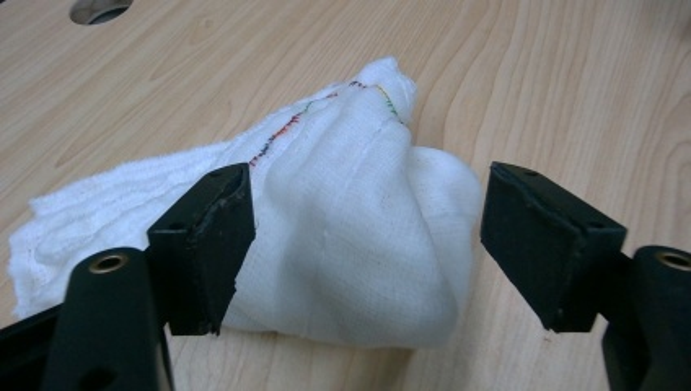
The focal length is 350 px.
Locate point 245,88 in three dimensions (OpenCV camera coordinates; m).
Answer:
(-0.061, -0.066, 0.219)

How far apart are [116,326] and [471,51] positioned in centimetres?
23.4

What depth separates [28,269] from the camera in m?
0.163

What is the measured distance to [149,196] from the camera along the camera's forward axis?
179 millimetres

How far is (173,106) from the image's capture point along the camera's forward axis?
0.706 feet

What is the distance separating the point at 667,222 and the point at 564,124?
2.56 inches

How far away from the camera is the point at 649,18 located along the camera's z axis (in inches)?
9.00

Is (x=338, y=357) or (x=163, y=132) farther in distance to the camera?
(x=163, y=132)

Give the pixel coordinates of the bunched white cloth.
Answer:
(343, 245)

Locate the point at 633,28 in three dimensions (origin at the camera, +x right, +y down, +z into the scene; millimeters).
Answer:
(186, -107, 225)

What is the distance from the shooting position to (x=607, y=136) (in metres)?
0.184

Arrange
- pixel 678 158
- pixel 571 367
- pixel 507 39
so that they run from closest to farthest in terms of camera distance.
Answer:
1. pixel 571 367
2. pixel 678 158
3. pixel 507 39

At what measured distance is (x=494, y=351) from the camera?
0.444 ft

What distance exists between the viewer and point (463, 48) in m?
0.225

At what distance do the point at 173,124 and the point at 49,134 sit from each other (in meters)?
0.077

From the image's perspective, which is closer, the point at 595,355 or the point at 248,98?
the point at 595,355

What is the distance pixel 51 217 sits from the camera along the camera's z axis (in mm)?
176
